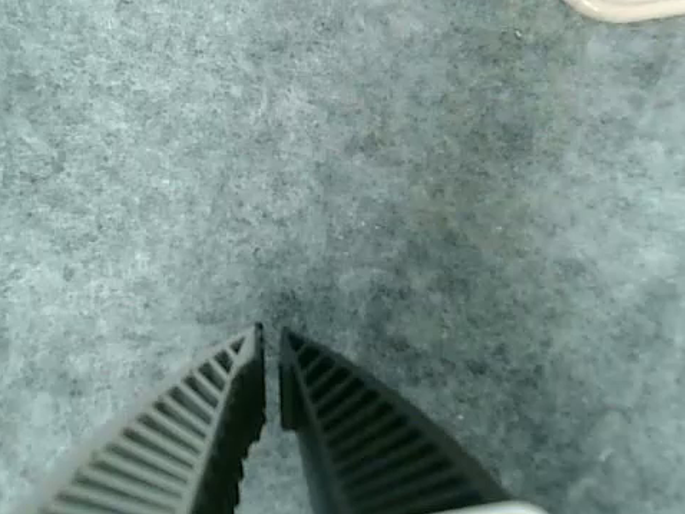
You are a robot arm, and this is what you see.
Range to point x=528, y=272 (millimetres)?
around 168 mm
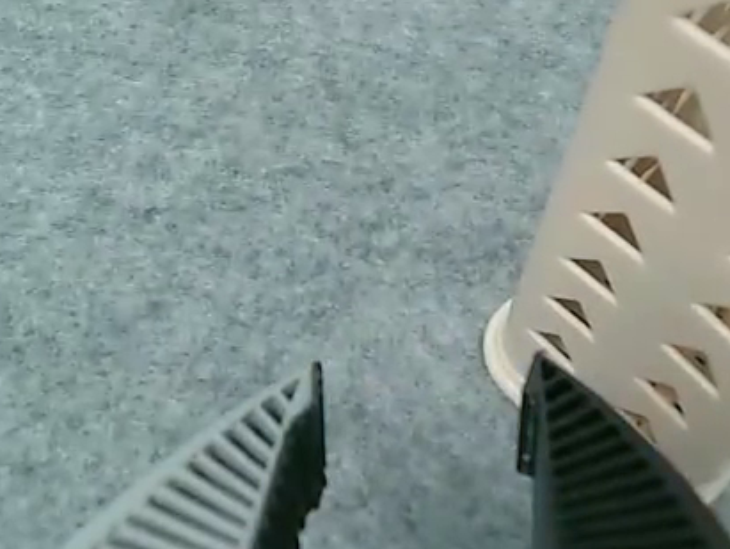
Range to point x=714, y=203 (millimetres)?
around 107 mm
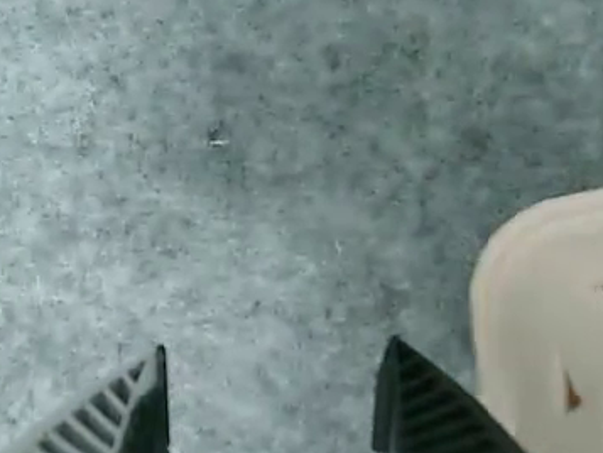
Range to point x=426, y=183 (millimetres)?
around 145 mm
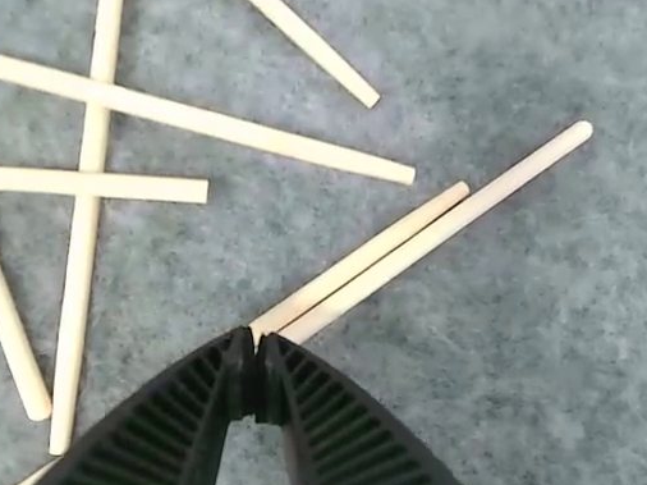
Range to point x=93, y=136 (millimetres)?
around 141 mm
